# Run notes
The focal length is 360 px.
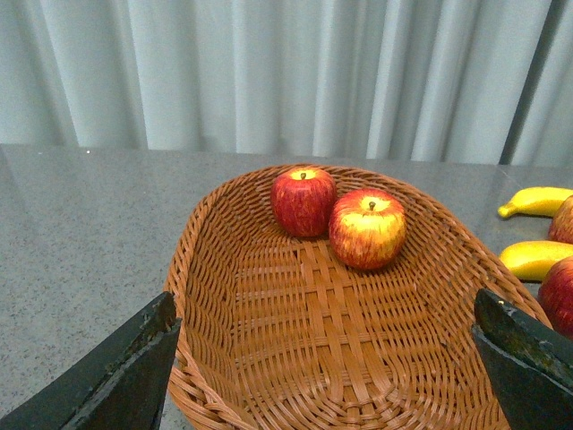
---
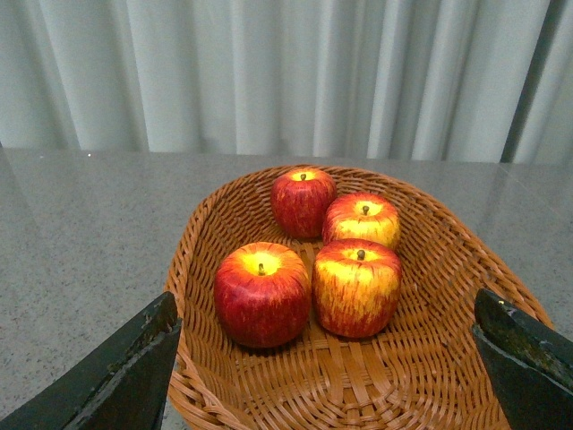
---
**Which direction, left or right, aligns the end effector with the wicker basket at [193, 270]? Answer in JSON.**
{"answer": "left"}

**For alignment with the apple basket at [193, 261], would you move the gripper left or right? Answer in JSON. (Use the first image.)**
{"answer": "left"}

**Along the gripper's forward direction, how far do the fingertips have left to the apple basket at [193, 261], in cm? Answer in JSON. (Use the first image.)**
{"answer_cm": 14.1}

